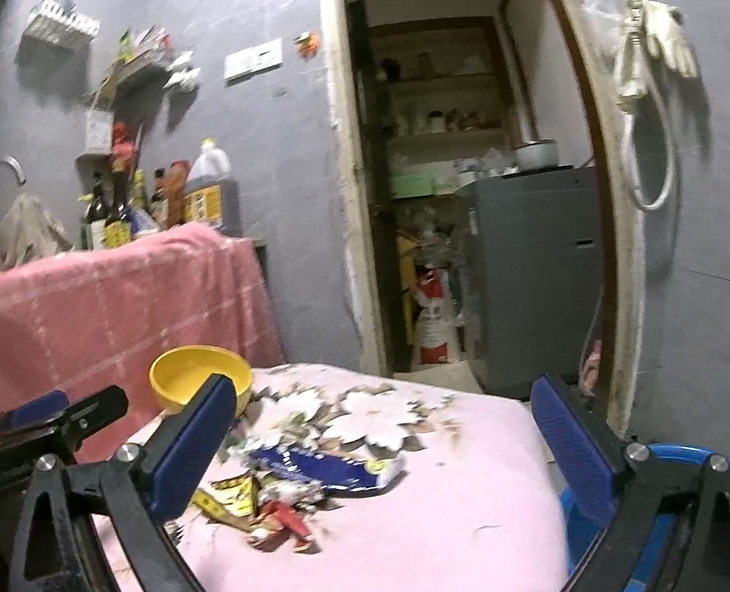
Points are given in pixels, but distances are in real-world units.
Operator: What is the distance between point 338,189 and point 534,374, measured point to point?
Robot: 97.8 cm
Operator: Does point 358,47 lie farther from the camera than point 306,128?
Robot: Yes
Operator: If you stretched a string from point 230,295 straight to point 358,47, how long would it be?
Robot: 155.0 cm
Operator: Which one is more distant from the lens: point 534,374 or point 338,189?
Robot: Point 534,374
Operator: Farther one, point 273,8 or point 102,419?
Robot: Point 273,8
Operator: Point 230,295 is how far from the camera?
Robot: 63.3 cm
